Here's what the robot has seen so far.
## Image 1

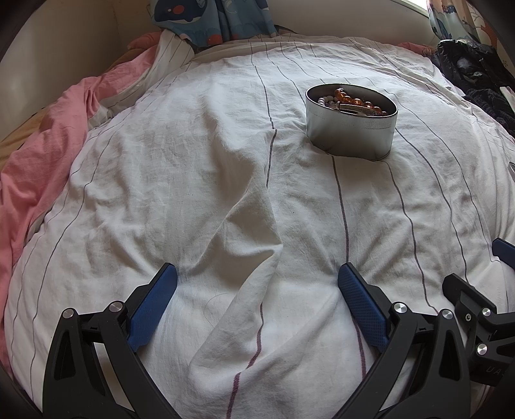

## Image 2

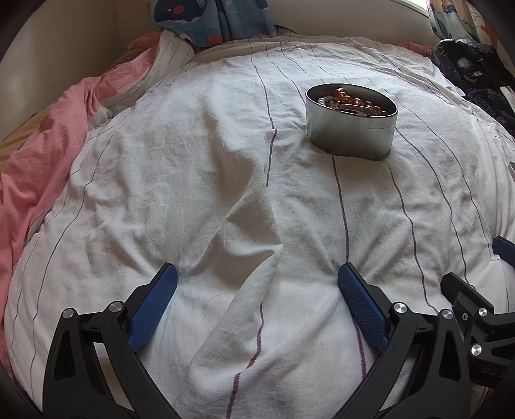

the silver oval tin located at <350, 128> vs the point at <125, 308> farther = The silver oval tin located at <350, 128>
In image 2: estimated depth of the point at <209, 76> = 423 millimetres
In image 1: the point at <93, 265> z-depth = 110 millimetres
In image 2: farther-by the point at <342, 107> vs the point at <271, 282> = 59 millimetres
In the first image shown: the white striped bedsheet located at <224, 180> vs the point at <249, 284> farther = The white striped bedsheet located at <224, 180>
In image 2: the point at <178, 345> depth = 75 millimetres
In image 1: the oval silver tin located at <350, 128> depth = 144 millimetres
